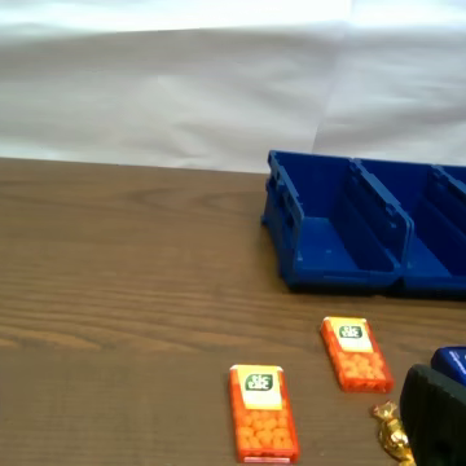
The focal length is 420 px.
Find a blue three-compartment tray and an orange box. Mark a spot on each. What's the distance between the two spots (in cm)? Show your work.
Blue three-compartment tray: pixel (382, 225), depth ≈ 39.5 cm
Orange box: pixel (264, 425), depth ≈ 26.3 cm
Offset across the image ≈ 18.6 cm
Depth offset = 39.5 − 26.3 = 13.2 cm
Distance = √(offset across the image² + depth offset²) = √(18.6² + 13.2²) = 22.8 cm
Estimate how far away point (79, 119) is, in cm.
58.4
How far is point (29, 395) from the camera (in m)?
0.28
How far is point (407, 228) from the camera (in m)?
0.36
